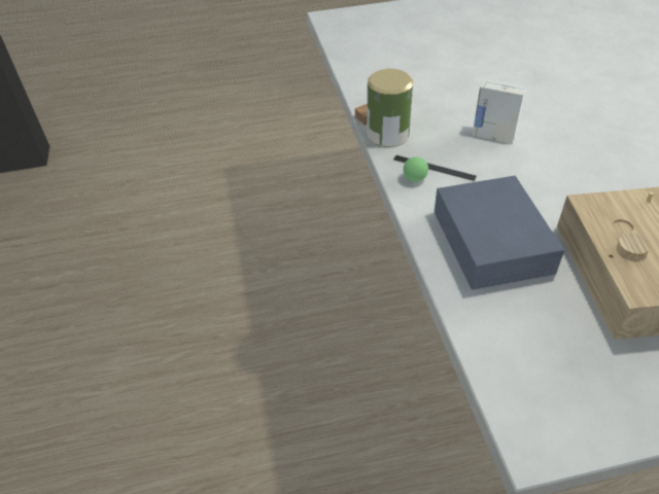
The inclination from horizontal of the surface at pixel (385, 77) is 0 deg.
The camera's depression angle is 46 deg.
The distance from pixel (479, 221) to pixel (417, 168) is 15.6 centimeters.
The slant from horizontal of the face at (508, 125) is 90 deg.
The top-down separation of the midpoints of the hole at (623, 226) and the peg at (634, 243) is 4.2 centimeters.
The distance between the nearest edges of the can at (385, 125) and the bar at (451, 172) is 2.4 centimeters.
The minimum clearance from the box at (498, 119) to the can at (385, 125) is 10.8 centimeters.
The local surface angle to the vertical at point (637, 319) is 0 deg.
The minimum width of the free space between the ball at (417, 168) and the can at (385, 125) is 6.9 centimeters.
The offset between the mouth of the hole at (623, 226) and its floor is 0.4 centimeters.
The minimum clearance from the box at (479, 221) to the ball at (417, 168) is 6.2 centimeters.
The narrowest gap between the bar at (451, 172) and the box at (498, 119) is 10.4 centimeters.
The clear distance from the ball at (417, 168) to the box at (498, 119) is 13.6 centimeters.
